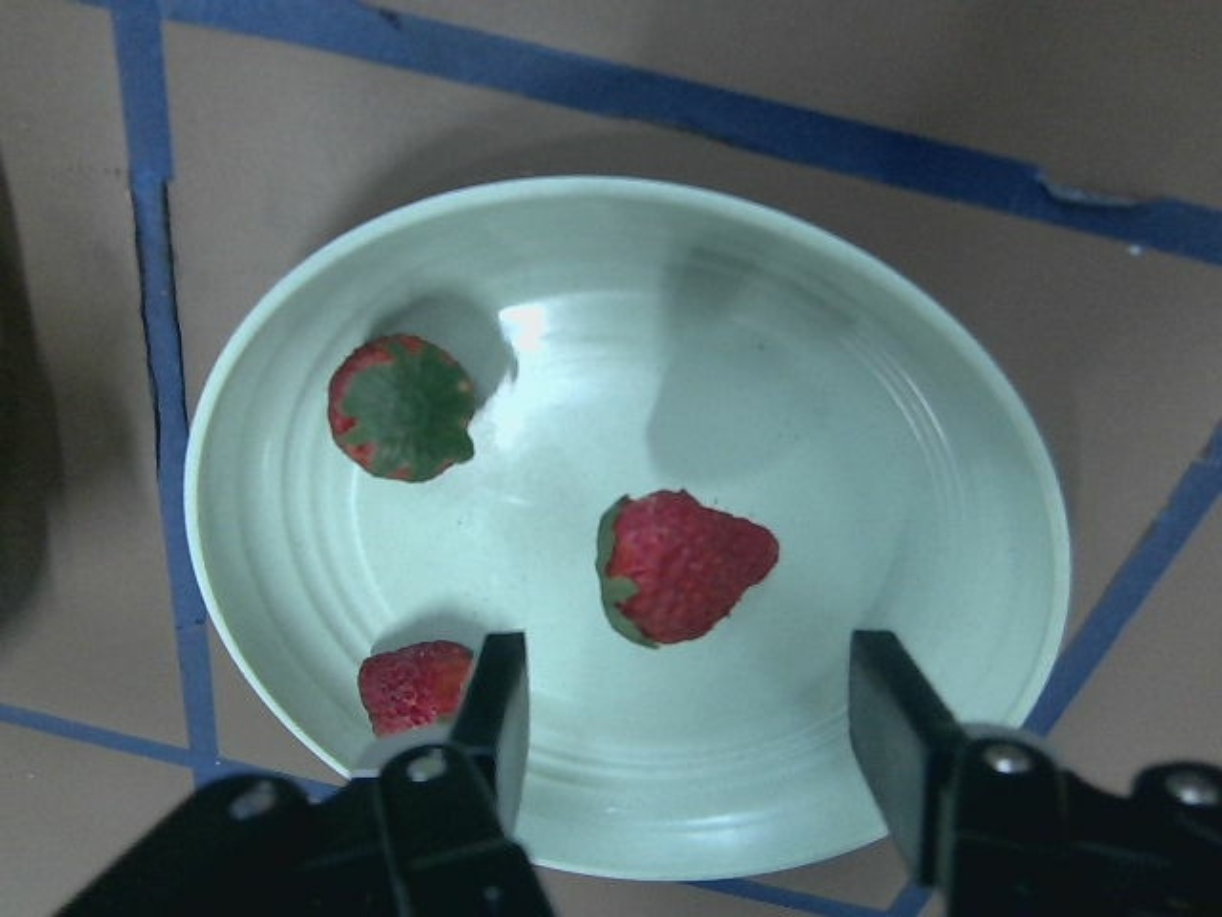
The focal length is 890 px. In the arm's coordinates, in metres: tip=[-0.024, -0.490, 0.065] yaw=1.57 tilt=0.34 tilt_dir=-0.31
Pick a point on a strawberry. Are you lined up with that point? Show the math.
Strawberry: pixel (680, 562)
Spot straight below the gripper: (704, 523)
Error right in the picture ≈ -0.005 m
Error up in the picture ≈ -0.007 m
Picture right, in the arm's axes = (cos(yaw), sin(yaw)) = (cos(1.57), sin(1.57)) = (0.001, 1.000)
Picture up, in the arm's axes = (-sin(yaw), cos(yaw)) = (-1.000, 0.001)
Move = error right * picture right + error up * picture up = -0.005 * (0.001, 1.000) + (-0.007) * (-1.000, 0.001) = (0.007, -0.005) m
New position = tip + move = (-0.024, -0.490) + (0.007, -0.005) = (-0.017, -0.495) m
Distance to move = sqrt(0.007^2 + (-0.005)^2) = 0.009 m
Lined up (within 0.02 m)? 0.009 < 0.02, so yes
